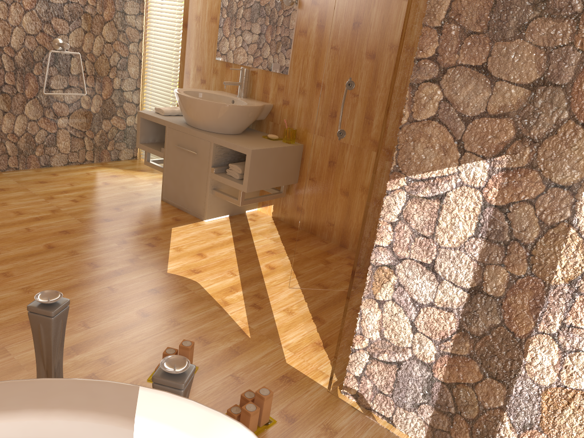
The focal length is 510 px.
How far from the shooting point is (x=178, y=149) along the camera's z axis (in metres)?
3.39

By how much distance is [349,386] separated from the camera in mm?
1825

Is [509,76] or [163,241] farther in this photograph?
[163,241]

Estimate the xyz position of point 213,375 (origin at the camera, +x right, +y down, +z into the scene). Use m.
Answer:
(-0.29, 0.58, 1.89)

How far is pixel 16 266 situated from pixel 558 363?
2.30 m

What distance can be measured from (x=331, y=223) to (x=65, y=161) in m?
2.53

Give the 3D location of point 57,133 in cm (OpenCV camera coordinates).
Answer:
(-179, -65, 387)

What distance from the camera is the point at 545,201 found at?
1.30 metres

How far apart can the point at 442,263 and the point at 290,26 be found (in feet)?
7.39

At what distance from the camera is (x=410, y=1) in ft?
4.73

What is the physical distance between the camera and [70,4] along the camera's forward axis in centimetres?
363

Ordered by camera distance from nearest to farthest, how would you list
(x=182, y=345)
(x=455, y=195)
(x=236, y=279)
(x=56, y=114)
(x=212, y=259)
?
(x=455, y=195) → (x=182, y=345) → (x=236, y=279) → (x=212, y=259) → (x=56, y=114)

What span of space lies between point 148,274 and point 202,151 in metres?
1.00

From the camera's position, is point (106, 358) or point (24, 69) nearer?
point (106, 358)

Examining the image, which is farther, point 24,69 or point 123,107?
point 123,107

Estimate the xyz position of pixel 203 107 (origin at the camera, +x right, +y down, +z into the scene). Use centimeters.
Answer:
(-55, -70, 316)

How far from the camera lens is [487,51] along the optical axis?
4.36 ft

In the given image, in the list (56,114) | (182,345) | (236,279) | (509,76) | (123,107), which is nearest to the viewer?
(509,76)

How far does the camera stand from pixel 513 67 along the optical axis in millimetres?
1298

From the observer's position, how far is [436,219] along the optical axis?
1503 mm

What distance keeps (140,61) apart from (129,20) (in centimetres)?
33

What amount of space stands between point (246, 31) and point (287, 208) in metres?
1.25

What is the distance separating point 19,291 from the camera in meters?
2.23
